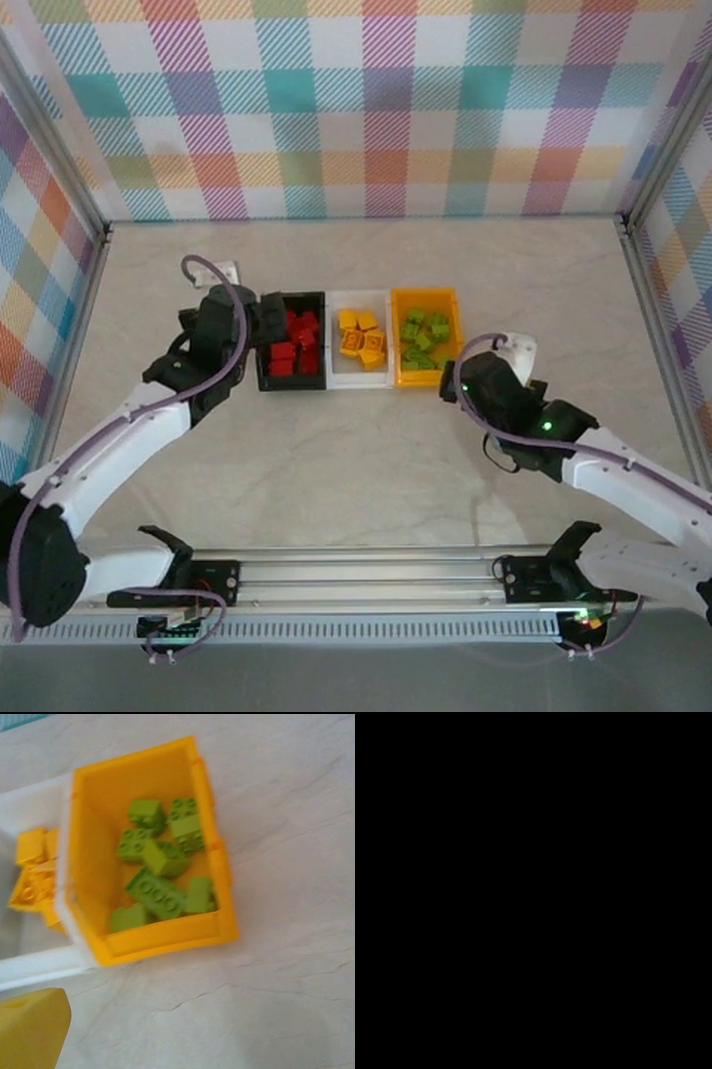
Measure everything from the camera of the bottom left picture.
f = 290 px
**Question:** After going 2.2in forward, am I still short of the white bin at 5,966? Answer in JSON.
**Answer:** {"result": true}

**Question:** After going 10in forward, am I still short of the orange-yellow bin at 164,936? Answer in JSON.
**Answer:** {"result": false}

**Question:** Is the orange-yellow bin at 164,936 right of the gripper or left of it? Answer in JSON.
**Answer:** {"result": "left"}

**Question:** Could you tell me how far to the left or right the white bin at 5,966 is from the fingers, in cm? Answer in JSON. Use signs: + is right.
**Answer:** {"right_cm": -17.7}

